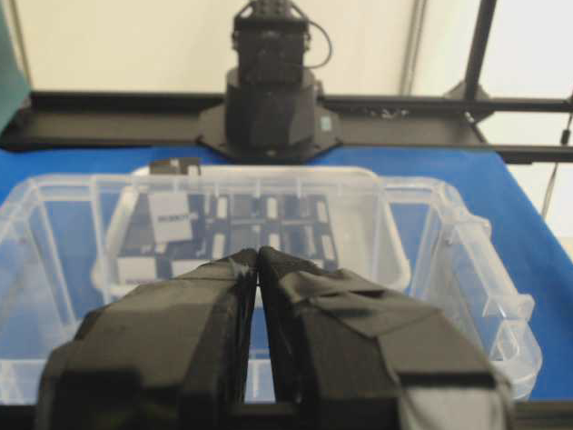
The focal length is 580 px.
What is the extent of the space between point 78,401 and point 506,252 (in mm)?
561

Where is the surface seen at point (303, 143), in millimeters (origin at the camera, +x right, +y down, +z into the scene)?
(21, -86, 689)

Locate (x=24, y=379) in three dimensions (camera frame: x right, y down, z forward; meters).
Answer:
(-0.123, 0.077, 0.268)

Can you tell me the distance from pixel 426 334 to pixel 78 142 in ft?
2.244

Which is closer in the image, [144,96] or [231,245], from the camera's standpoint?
[231,245]

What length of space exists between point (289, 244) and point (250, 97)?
286 mm

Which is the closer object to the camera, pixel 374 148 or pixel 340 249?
pixel 340 249

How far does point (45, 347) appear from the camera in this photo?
1.301ft

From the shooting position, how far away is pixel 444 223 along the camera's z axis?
38.7 centimetres

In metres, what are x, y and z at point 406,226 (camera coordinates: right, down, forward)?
(0.085, 0.008, 0.412)

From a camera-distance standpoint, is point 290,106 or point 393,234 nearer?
point 393,234

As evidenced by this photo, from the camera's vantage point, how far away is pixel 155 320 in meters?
0.071

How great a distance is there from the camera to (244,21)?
1.987ft

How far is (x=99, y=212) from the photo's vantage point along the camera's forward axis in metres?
0.394

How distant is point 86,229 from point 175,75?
3.501ft

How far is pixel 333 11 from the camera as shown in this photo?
4.386 ft

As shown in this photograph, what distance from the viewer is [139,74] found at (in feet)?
4.602

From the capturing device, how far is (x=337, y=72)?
1421 millimetres

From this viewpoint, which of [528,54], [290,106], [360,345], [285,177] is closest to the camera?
[360,345]

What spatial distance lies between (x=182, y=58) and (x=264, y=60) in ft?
2.673

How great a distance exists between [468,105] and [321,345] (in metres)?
0.822

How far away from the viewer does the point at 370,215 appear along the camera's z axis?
1.339 ft

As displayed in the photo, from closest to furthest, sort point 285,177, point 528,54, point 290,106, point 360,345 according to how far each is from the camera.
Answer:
point 360,345 → point 285,177 → point 290,106 → point 528,54
